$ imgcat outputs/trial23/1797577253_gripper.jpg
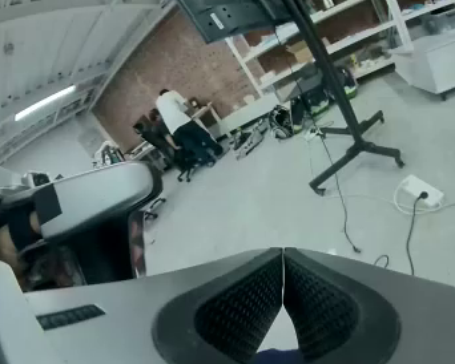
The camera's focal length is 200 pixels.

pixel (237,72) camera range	2.94 metres
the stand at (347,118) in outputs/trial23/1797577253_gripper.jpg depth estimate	0.98 metres
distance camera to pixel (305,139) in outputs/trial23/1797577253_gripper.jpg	1.78 metres
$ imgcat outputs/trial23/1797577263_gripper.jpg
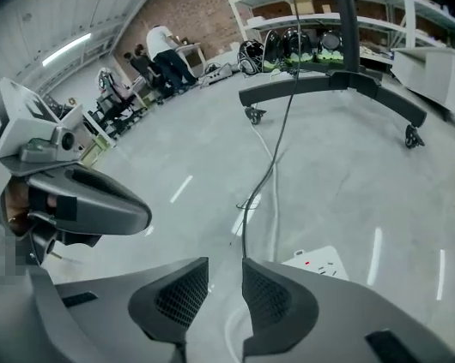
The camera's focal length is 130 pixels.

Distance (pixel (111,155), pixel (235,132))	1.60 metres
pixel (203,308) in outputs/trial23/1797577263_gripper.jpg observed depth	0.15 metres
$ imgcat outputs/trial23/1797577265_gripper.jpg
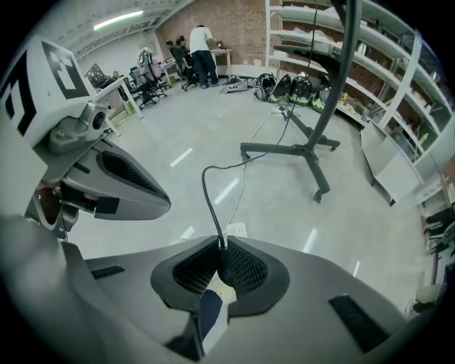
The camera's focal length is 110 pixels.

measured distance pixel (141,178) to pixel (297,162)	0.80 metres
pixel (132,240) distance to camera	0.49 metres
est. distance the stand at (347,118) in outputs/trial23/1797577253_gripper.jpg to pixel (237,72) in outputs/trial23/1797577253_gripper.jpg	2.46 metres
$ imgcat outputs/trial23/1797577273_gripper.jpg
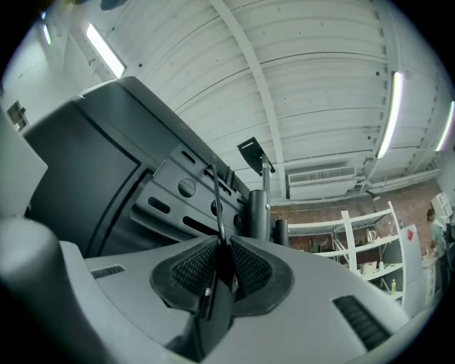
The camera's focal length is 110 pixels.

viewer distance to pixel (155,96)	0.27 metres
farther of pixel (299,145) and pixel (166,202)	pixel (299,145)
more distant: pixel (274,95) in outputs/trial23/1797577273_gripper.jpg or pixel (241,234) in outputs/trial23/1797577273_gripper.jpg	pixel (274,95) in outputs/trial23/1797577273_gripper.jpg
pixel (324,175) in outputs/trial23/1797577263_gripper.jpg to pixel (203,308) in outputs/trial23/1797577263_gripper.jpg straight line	0.33 metres
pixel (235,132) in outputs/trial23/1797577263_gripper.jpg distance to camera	0.43 metres
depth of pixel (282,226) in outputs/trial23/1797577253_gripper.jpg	1.17 metres
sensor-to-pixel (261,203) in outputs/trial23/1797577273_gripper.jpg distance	0.24 metres
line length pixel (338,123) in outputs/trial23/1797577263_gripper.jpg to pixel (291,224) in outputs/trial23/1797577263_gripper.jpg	0.35 metres
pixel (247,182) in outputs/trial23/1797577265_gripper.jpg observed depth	0.60 metres
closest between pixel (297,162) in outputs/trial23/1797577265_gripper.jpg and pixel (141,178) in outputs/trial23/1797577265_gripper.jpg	pixel (141,178) in outputs/trial23/1797577265_gripper.jpg
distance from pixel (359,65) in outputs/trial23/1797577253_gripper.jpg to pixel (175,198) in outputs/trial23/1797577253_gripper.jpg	3.06 metres
